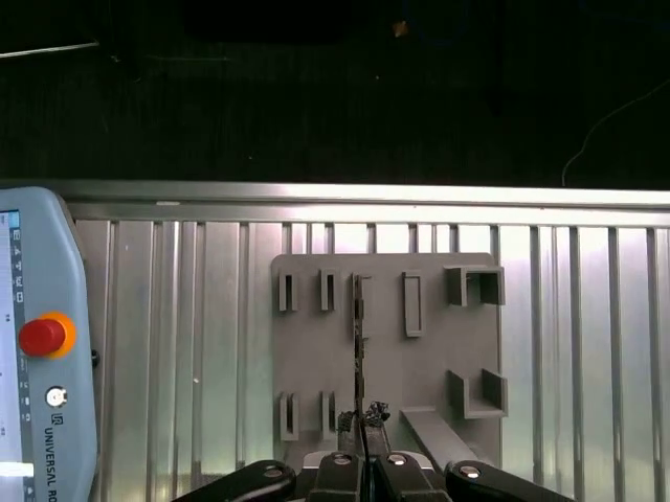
what is distance of the spot at pixel (557, 50) to the camera
Measure in millimetres. Reply in plain English. Answer: It's 1255 mm away.
what is distance of the spot at pixel (648, 227) to the camera
Measure in millimetres. Reply in plain English. Answer: It's 405 mm away.
what is distance of the spot at pixel (426, 433) to the camera
Measure in millimetres. Reply in plain English. Answer: It's 320 mm away.
what is distance of the spot at pixel (517, 54) to the camera
Measure in millimetres. Reply in plain English. Answer: It's 1243 mm away.
what is distance of the spot at pixel (249, 46) to the camera
Measure in millimetres. Reply in plain English. Answer: It's 1181 mm away.
what is distance of the spot at pixel (517, 89) to the camera
Measure in millimetres. Reply in plain English. Answer: It's 1236 mm away.
Compute the depth of the spot at pixel (80, 404) in camera coordinates. Measure in millimetres. Reply in plain English. Answer: It's 328 mm away.
